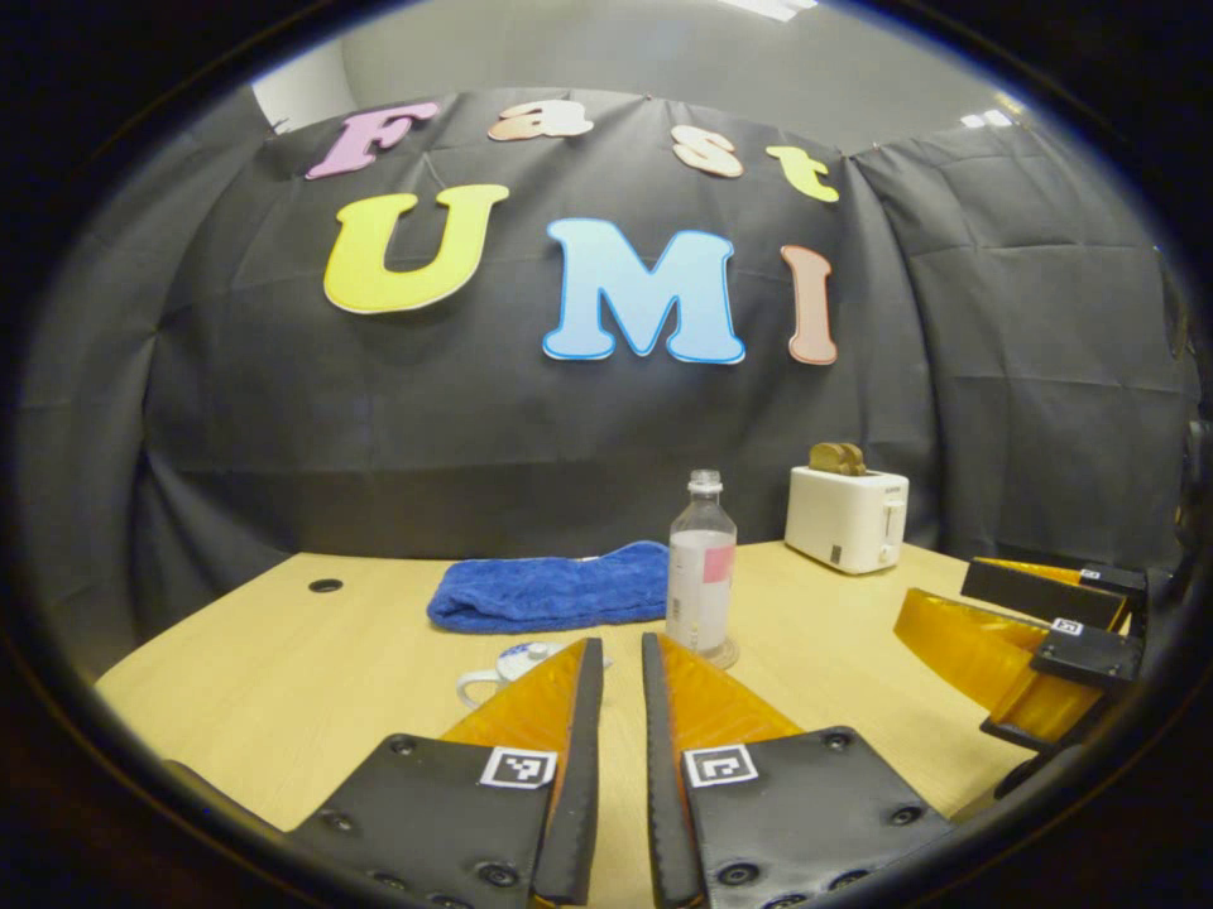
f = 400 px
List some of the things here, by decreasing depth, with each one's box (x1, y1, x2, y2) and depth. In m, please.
- blue letter M: [543, 218, 745, 364]; 0.668 m
- yellow letter U: [323, 184, 509, 314]; 0.539 m
- white toaster: [785, 467, 908, 574]; 0.526 m
- blue towel: [427, 542, 668, 634]; 0.503 m
- clear plastic bottle: [666, 470, 737, 665]; 0.338 m
- white mug: [456, 641, 566, 710]; 0.260 m

